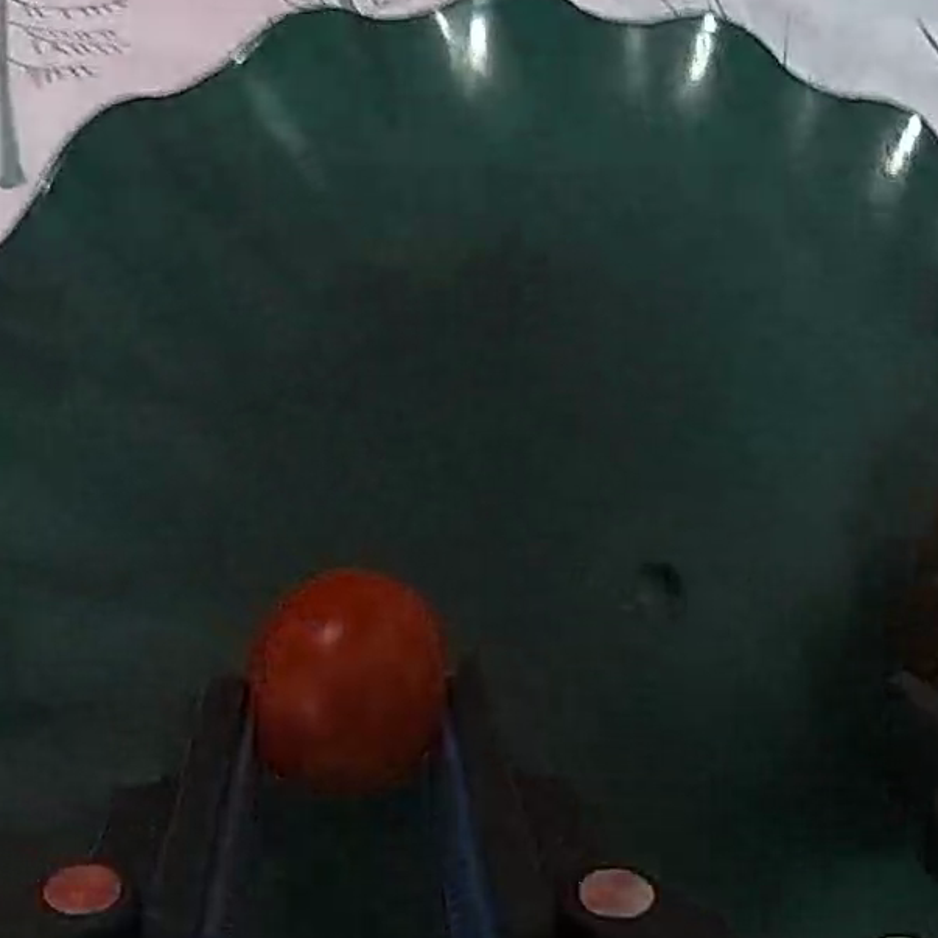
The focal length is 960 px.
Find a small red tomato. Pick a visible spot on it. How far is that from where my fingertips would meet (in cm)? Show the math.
Where the fingertips would meet: pixel (329, 721), depth ≈ 13.1 cm
Small red tomato: pixel (349, 663), depth ≈ 10.8 cm
Forward = object depth - fingertip depth = 10.8 - 13.1 = -2.3 cm
Right of the fingertips ≈ 0.2 cm
Down from the fingertips ≈ -1.3 cm
Total distance = sqrt(forward^2 + right^2 + down^2) = sqrt((-2.3)^2 + 0.2^2 + (-1.3)^2) = 2.6 cm
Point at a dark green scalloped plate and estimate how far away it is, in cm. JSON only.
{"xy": [626, 339], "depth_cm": 16.5}
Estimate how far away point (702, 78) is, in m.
0.180
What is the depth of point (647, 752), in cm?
13.5
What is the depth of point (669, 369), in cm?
16.3
